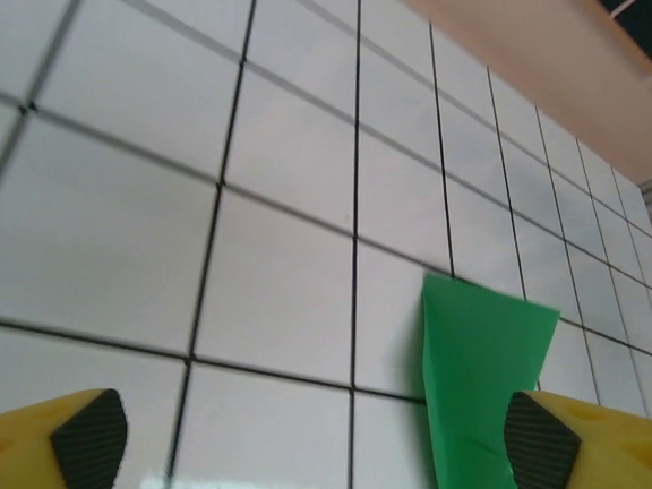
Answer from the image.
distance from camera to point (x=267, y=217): 10.5 inches.
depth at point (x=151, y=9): 10.6 inches.
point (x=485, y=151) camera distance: 18.3 inches.
